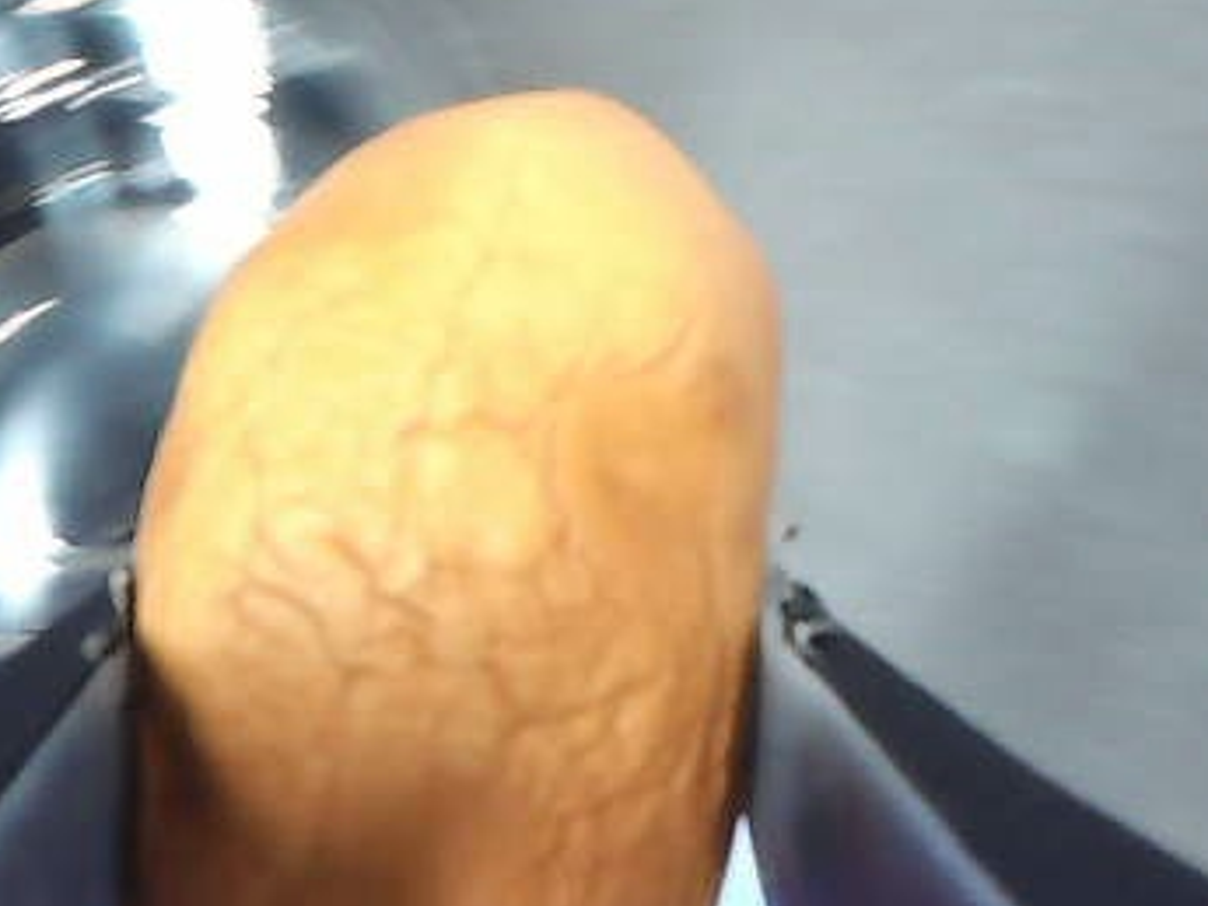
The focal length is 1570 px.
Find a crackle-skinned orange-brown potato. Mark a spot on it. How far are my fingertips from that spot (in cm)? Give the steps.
Where the fingertips would meet: pixel (443, 618), depth ≈ 13.4 cm
Crackle-skinned orange-brown potato: pixel (453, 543), depth ≈ 10.4 cm
Forward = object depth − fingertip depth = 10.4 − 13.4 = -3.0 cm
Right of the fingertips ≈ 0.1 cm
Down from the fingertips ≈ -1.1 cm
Distance = √(forward² + right² + down²) = √((-3.0)² + 0.1² + (-1.1)²) = 3.2 cm
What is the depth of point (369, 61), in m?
0.43
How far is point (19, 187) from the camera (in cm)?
50.4
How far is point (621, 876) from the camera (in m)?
0.10
